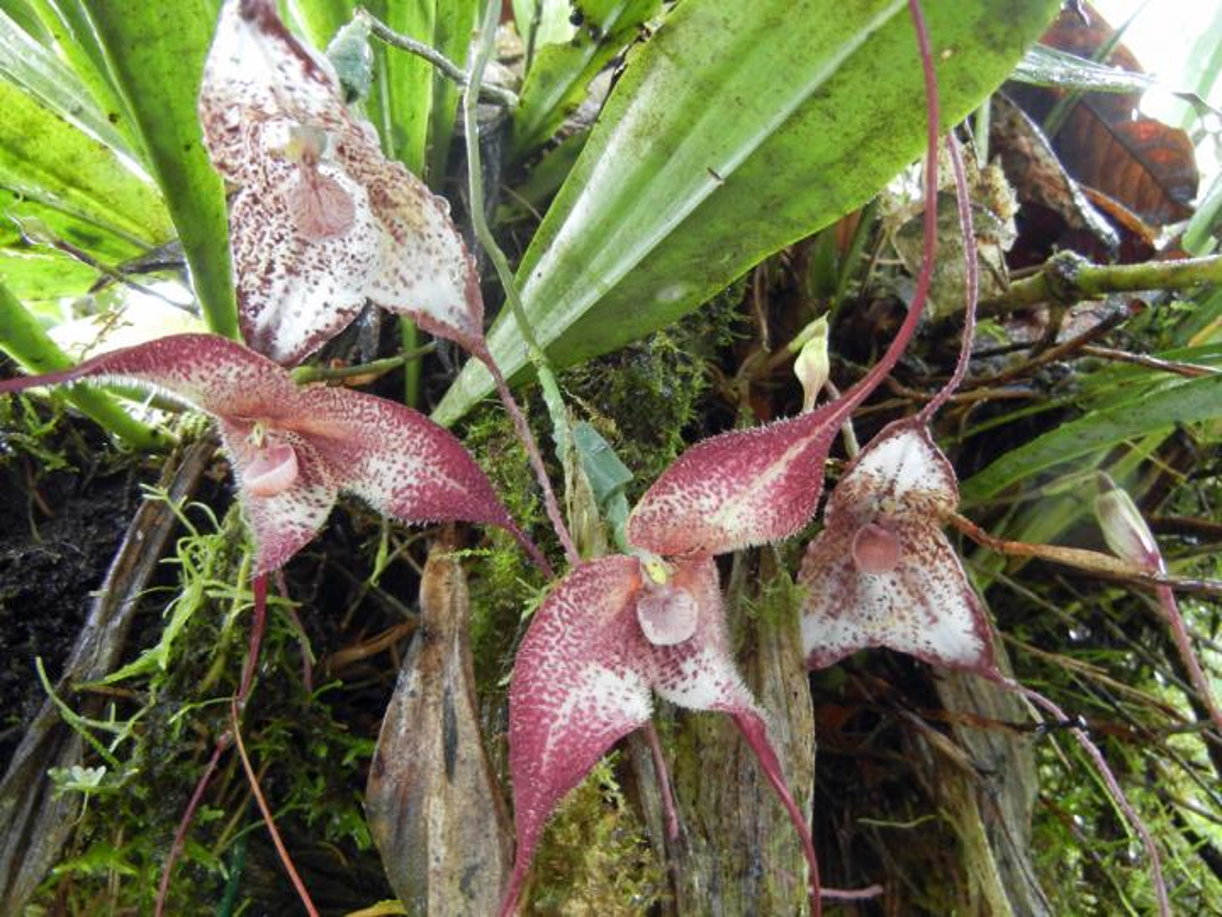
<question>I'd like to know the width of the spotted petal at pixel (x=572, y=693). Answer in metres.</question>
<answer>Somewhere near 0.026 m.</answer>
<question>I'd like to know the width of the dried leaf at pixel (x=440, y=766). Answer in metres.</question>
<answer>Somewhere near 0.025 m.</answer>
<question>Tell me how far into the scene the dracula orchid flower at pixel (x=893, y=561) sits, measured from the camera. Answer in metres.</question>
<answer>It's 0.279 m away.</answer>
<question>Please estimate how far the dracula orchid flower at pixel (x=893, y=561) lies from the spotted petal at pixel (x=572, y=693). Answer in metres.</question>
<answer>Best guess: 0.087 m.</answer>
